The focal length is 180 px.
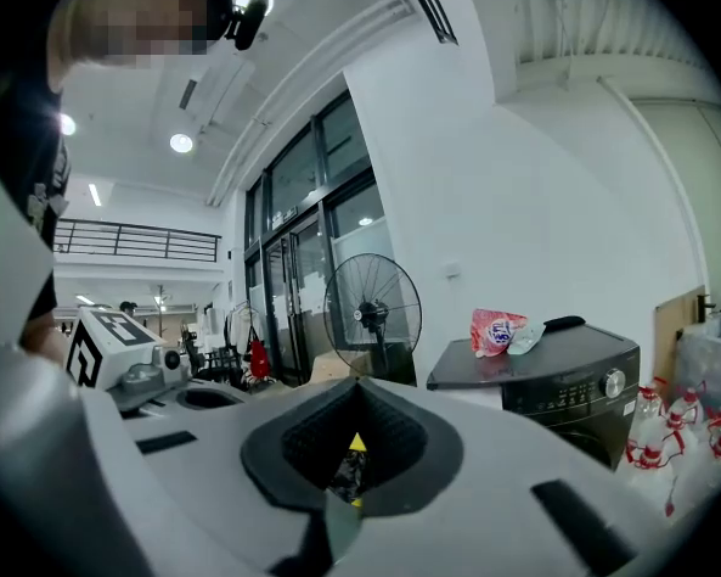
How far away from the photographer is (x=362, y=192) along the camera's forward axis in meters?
2.04

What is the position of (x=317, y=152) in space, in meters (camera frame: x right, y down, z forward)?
(-0.662, -2.140, 2.470)

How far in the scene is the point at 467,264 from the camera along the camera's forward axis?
1102 mm

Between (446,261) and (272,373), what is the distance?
122.90 inches

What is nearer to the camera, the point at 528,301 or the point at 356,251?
the point at 528,301

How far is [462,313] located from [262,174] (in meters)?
4.62

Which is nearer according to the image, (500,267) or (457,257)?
(500,267)

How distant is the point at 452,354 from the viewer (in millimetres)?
652

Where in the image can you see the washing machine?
(568,371)

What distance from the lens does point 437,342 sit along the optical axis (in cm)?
120.1

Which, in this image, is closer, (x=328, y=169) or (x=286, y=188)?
(x=328, y=169)

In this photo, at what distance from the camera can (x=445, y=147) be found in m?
1.15

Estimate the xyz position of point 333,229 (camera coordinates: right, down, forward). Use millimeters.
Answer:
(-345, -767, 2303)

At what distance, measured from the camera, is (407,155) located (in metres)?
1.33

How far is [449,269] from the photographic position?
1172mm

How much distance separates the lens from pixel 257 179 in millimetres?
3676

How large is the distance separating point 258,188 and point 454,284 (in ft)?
15.16

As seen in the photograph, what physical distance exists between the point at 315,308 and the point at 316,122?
3.28 meters
